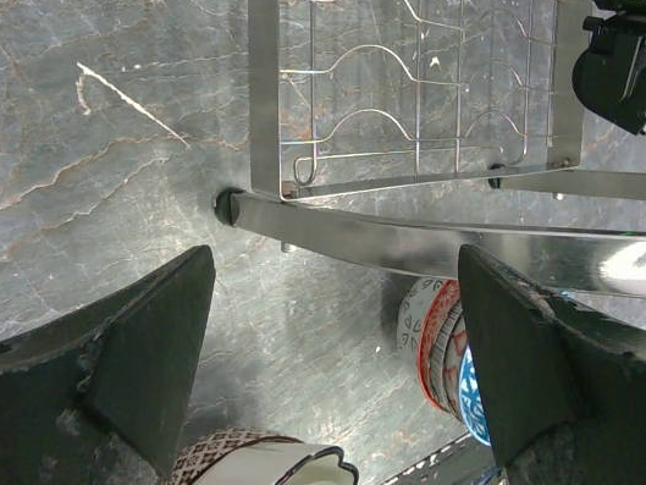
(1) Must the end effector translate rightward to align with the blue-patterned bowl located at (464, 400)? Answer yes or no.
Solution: yes
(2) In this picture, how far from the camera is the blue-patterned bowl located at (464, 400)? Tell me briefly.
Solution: That's 296mm.
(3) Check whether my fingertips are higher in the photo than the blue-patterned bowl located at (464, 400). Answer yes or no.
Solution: Yes.
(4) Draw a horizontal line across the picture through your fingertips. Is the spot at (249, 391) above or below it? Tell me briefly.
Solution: In the picture, the spot at (249, 391) is below the fingertips.
